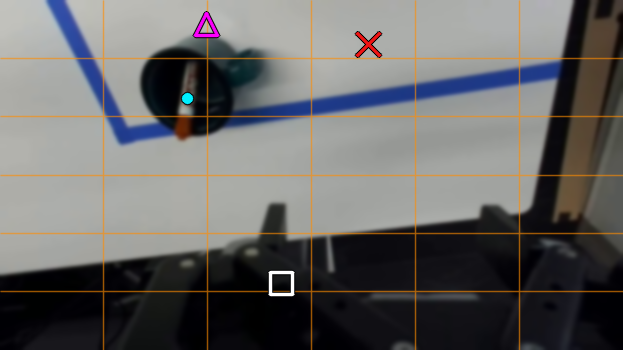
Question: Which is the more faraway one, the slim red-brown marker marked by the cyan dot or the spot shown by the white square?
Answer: the slim red-brown marker marked by the cyan dot

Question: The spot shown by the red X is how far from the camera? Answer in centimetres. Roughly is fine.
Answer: around 46 cm

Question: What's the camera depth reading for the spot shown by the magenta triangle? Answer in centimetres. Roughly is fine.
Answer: around 45 cm

